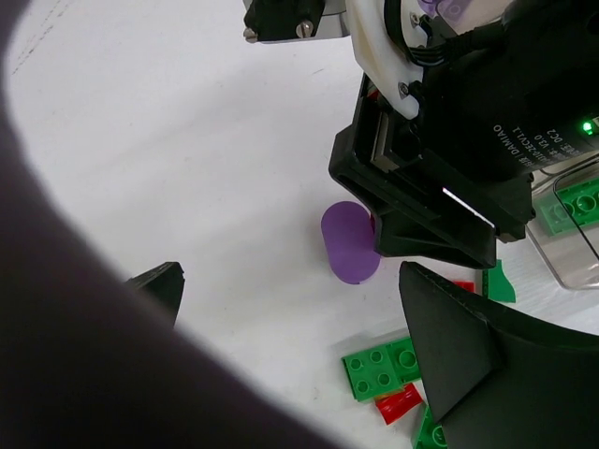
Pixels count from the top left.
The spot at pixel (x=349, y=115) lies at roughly 333 millimetres from the camera.
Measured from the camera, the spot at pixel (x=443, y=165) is 132 millimetres away.
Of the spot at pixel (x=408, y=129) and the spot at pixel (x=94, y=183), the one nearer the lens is the spot at pixel (x=408, y=129).
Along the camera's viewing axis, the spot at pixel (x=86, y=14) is 416 millimetres out.
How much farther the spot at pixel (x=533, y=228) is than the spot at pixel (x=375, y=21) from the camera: 168 millimetres.
